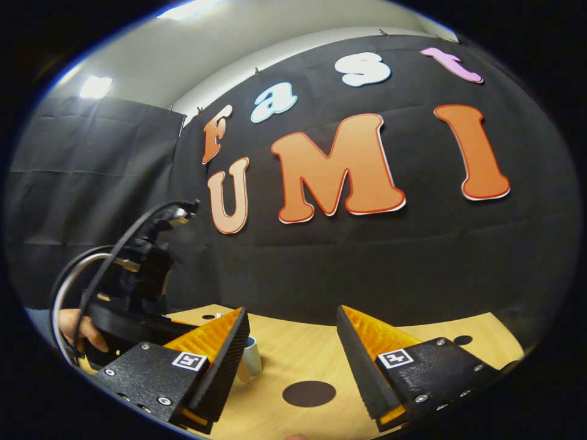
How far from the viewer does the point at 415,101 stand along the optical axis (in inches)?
14.02

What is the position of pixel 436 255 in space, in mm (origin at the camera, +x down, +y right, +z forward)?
(86, 316, 344)

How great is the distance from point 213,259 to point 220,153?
1.731 feet

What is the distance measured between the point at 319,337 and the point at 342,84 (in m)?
0.846

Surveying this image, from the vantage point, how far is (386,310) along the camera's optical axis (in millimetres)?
396

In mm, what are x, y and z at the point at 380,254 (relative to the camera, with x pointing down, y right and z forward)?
(88, 199, 415)

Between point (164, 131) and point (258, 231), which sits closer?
point (258, 231)

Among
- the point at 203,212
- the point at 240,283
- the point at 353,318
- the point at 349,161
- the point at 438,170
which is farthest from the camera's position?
the point at 203,212

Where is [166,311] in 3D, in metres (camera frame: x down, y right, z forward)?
(0.508, -0.623, 0.717)

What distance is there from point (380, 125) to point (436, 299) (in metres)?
0.500

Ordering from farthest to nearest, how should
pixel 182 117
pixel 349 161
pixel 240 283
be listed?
pixel 182 117 > pixel 240 283 > pixel 349 161

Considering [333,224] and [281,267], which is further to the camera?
[281,267]

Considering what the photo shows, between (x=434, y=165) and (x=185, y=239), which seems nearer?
(x=434, y=165)

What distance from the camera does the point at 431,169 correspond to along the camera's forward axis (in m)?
0.350

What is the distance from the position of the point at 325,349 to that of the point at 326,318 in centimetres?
14.1

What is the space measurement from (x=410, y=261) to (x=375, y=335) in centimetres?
36.0

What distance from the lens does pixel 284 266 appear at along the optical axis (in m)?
0.558

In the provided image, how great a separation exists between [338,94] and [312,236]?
506mm

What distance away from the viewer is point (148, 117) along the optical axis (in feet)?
2.786

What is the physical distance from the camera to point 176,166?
979 mm

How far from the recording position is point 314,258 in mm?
504

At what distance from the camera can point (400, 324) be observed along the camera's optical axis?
1.222 feet

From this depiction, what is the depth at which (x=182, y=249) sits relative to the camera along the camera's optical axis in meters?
0.822
